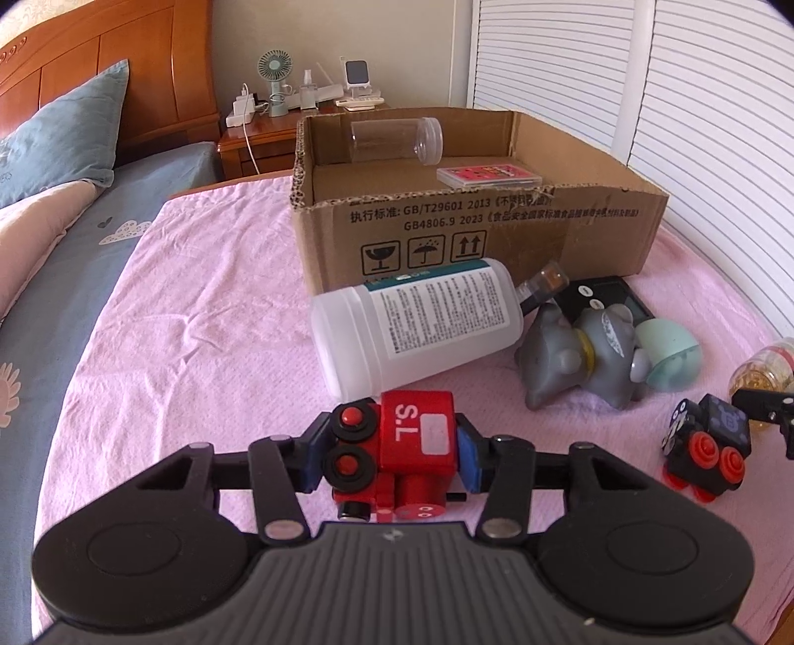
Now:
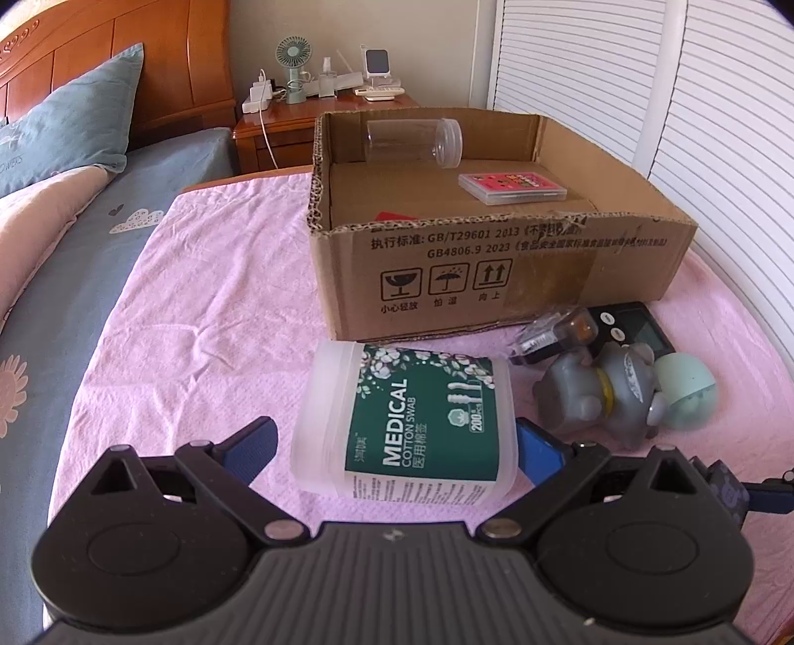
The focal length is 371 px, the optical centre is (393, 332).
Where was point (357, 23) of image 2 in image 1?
[336, 35]
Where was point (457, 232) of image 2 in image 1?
[431, 204]
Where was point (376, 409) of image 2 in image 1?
moved
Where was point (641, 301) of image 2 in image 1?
[619, 275]
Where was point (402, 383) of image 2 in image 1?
moved
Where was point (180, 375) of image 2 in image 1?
[171, 360]
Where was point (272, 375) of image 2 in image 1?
[260, 354]
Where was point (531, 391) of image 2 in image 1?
[513, 358]
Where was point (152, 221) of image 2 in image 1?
[141, 231]
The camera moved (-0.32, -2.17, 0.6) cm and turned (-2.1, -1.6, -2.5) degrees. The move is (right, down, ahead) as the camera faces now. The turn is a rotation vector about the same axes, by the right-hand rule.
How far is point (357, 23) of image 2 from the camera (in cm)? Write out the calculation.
Match in image 1: (336, 35)
Lens distortion: too large to triangulate
Estimated depth ≈ 86.0 cm
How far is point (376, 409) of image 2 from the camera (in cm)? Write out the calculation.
Match in image 1: it moved, so can't triangulate
Estimated depth ≈ 13.3 cm
